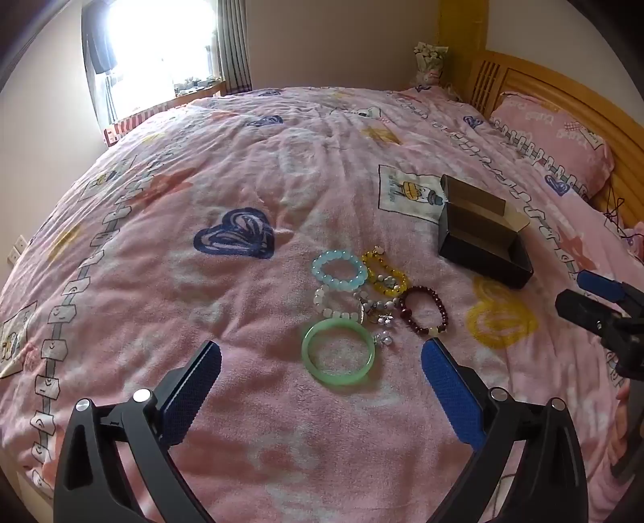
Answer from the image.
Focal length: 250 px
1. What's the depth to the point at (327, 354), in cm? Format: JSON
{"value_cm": 23.9}
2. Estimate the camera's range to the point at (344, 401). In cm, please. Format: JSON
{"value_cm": 20.5}
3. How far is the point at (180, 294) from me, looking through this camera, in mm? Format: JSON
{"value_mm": 275}
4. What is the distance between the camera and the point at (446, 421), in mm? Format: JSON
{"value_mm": 187}
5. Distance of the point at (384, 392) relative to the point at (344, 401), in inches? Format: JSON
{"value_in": 1.6}
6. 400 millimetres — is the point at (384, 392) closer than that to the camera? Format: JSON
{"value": true}
